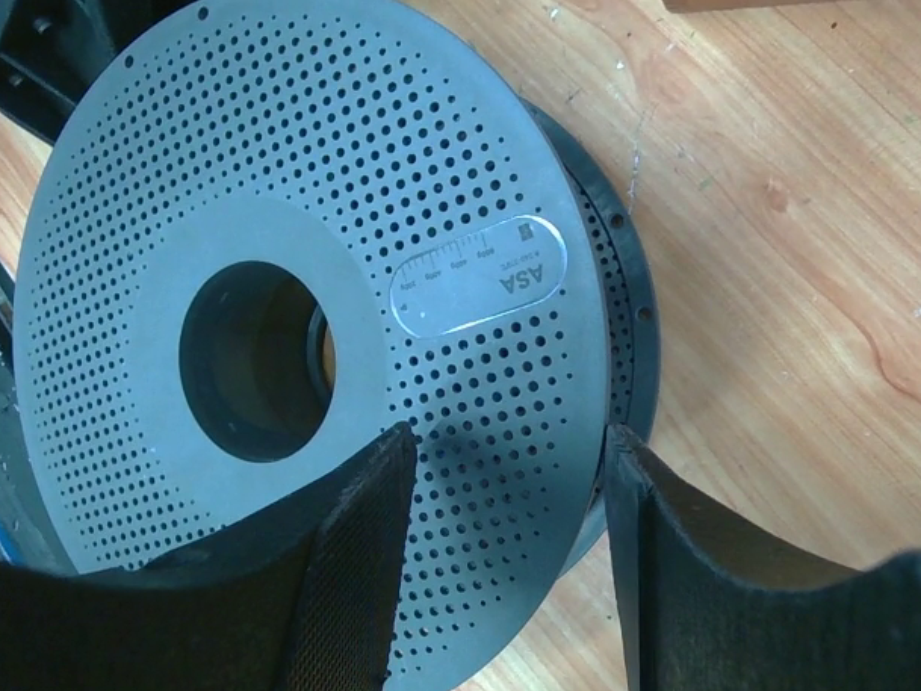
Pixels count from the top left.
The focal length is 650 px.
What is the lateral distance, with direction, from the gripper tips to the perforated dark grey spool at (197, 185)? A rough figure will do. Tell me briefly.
From here, 9 cm to the left.
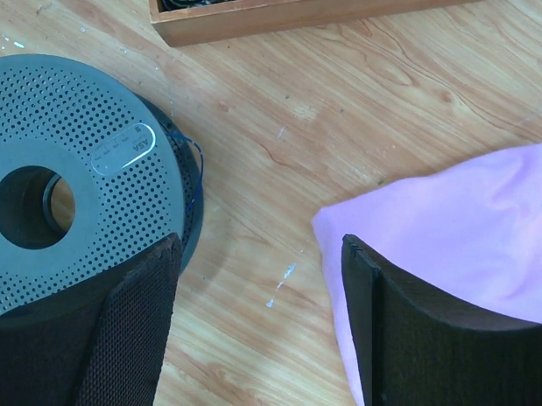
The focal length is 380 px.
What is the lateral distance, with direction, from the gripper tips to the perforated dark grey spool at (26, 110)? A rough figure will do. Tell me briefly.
From here, 16 cm to the left.
